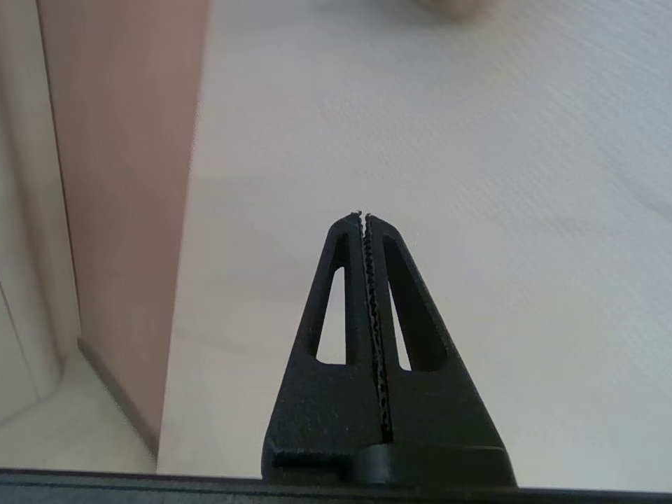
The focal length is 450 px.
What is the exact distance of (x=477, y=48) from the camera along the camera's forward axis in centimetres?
13.9

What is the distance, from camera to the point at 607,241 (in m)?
0.138

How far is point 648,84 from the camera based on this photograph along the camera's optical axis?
115 millimetres

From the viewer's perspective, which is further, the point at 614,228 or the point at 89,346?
the point at 89,346

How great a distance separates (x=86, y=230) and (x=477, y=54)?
0.627 m

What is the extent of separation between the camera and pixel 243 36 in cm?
19.3

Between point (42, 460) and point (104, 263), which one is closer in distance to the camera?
point (104, 263)

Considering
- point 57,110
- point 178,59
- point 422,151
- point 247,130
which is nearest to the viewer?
point 422,151

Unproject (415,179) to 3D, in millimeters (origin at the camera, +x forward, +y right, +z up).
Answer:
(170, 29, 27)

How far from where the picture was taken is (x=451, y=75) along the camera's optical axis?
147 millimetres

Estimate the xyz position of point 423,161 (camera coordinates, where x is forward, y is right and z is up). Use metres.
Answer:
(0.164, 0.031, 0.033)

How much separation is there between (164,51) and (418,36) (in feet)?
0.908

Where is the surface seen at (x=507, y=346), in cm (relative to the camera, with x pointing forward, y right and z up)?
(17.6, 6.6, -3.6)

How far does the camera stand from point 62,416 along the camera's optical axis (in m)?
0.787

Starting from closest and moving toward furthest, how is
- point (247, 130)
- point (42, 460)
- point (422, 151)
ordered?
point (422, 151), point (247, 130), point (42, 460)

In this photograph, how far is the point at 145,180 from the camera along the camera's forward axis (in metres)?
0.453

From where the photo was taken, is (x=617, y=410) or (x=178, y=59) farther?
(x=178, y=59)

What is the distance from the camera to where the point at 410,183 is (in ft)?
0.561

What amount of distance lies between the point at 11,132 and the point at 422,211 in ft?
1.723

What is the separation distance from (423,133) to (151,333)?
1.784 ft

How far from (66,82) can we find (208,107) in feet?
1.212

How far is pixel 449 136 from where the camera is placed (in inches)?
6.14

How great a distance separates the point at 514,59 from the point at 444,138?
32mm
